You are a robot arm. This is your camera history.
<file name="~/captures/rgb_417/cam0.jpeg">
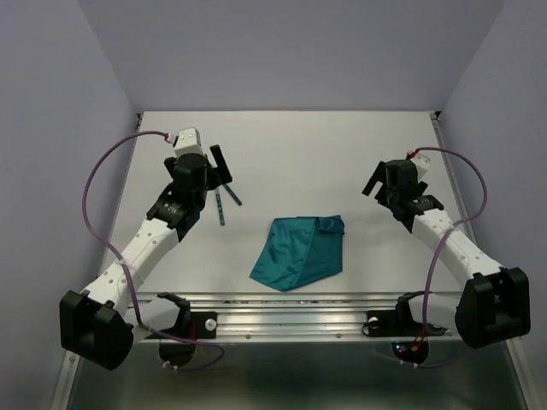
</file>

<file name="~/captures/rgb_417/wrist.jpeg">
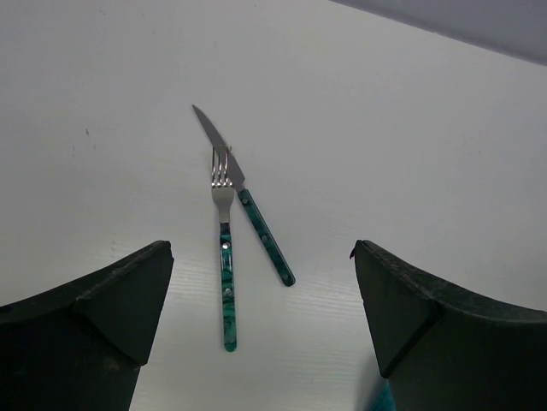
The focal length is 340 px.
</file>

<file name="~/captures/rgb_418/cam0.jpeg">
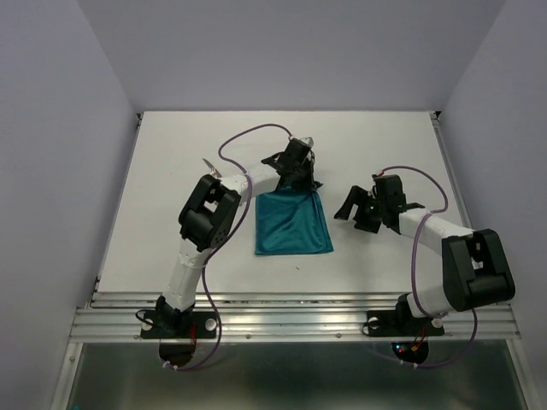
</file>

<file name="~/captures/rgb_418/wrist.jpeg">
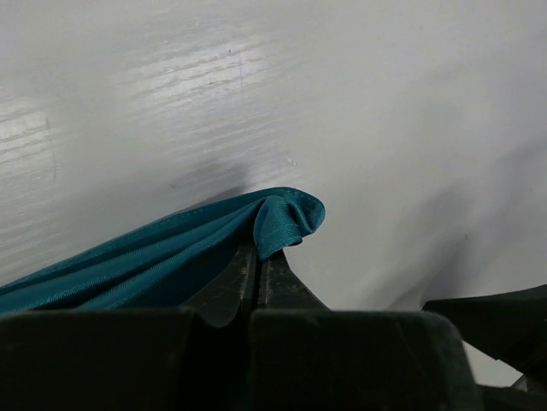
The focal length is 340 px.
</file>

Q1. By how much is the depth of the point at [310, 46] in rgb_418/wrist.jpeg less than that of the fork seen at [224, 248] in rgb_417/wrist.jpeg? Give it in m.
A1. 0.181

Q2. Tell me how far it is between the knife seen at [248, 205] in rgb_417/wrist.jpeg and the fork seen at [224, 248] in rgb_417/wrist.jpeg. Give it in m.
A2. 0.053

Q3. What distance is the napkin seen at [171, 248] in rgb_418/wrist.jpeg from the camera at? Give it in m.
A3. 0.151

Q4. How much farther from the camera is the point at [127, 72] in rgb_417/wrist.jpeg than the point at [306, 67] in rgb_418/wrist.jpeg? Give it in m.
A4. 0.217

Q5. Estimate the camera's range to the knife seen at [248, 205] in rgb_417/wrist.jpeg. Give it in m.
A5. 0.365

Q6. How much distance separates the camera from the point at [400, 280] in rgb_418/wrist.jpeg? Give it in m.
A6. 0.245

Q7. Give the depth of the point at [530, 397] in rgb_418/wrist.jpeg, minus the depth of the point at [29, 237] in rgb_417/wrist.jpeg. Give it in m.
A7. -0.159

